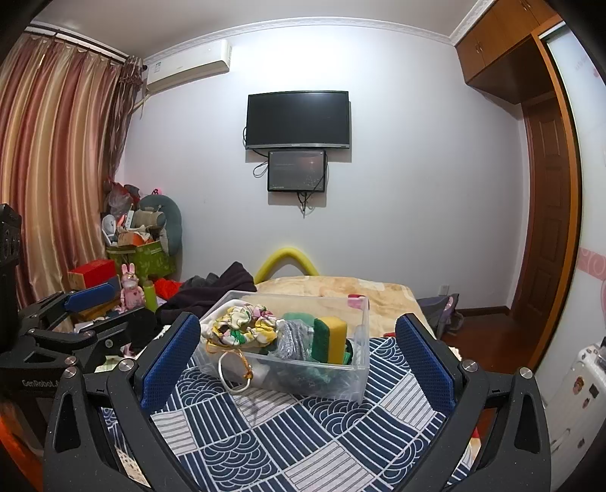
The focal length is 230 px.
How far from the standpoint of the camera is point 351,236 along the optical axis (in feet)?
5.345

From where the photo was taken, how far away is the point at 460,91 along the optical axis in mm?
1220

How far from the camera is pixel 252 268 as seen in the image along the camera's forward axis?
1779mm

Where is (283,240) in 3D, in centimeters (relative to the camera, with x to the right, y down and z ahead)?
(-9.2, -8.4, 169.8)

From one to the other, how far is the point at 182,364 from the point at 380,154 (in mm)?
1685

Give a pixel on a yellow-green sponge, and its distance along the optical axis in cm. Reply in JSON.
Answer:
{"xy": [330, 339], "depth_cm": 25.3}

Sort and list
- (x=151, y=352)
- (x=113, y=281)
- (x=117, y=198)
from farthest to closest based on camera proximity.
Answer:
(x=117, y=198) > (x=113, y=281) > (x=151, y=352)

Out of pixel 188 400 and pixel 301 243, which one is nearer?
pixel 188 400

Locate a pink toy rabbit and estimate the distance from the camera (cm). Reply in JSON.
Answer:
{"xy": [131, 291], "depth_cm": 94.8}

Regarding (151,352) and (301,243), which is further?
(301,243)

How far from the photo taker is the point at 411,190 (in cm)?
149.3

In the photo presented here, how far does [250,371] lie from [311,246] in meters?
1.456

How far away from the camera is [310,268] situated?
1.696 metres

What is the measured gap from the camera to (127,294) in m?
0.942

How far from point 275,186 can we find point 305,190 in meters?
0.205

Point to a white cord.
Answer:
(227, 375)

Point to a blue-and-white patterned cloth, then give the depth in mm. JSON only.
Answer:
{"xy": [288, 435], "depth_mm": 214}

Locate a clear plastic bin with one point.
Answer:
(352, 375)

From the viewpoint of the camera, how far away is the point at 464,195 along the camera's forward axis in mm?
1431

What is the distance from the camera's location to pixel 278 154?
4.896 feet

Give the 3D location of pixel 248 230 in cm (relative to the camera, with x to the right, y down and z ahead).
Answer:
(-35.6, -15.9, 171.4)

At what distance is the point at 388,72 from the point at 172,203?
1.982 m
